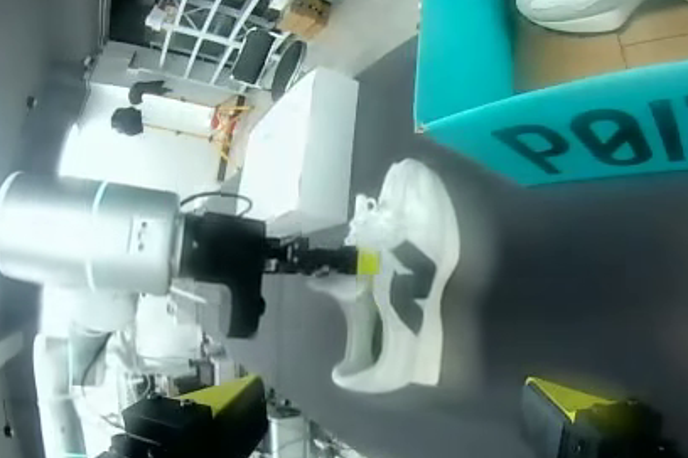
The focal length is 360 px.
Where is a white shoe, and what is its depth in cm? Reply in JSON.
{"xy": [412, 224], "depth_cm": 40.4}
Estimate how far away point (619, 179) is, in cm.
27.7
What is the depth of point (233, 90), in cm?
428.2
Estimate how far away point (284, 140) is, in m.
0.674
